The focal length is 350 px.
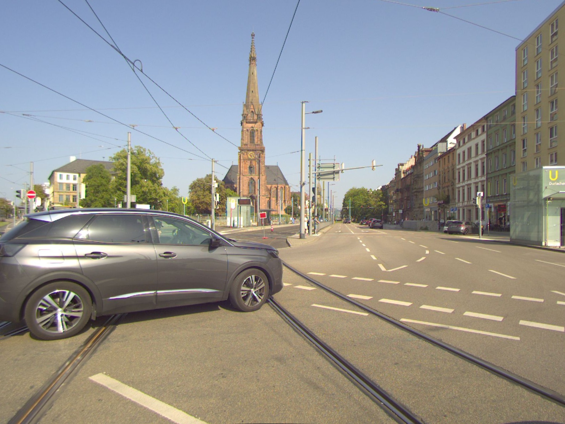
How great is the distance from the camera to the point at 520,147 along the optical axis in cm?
4454

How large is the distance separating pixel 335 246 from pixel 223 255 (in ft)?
31.4

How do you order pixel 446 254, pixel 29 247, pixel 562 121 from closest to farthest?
pixel 29 247
pixel 446 254
pixel 562 121

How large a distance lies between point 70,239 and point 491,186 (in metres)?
58.6

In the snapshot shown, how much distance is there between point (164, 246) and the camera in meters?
4.84

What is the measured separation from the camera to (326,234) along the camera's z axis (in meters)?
22.6

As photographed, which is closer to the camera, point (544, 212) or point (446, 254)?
point (446, 254)

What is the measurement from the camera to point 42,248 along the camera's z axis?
4065 millimetres

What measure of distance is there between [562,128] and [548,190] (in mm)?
22684

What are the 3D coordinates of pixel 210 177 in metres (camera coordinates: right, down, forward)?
(-7.42, -3.35, 35.52)

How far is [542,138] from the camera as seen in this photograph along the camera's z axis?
39.5m

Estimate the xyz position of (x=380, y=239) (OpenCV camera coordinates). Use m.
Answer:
(4.97, 1.34, 17.72)

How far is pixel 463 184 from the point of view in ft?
210

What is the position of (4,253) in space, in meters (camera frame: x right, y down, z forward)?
(-3.14, 0.46, 3.85)

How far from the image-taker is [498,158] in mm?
49886

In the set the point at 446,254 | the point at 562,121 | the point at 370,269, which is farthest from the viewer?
the point at 562,121

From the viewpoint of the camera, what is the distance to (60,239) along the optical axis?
4168 mm

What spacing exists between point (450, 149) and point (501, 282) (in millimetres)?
72048

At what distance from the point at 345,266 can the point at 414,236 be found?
12.3m

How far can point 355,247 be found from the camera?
1394 centimetres

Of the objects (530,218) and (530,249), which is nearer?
(530,249)

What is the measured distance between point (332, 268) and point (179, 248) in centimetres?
473

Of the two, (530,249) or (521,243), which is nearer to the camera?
(530,249)
